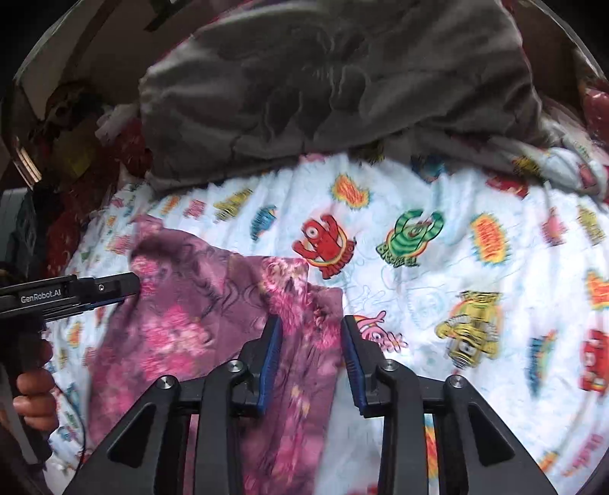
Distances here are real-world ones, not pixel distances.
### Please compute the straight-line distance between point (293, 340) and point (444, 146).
Approximately 201 millimeters

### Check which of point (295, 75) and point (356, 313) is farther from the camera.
Point (295, 75)

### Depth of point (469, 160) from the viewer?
Approximately 154 millimeters

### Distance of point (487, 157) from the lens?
Approximately 146 millimeters

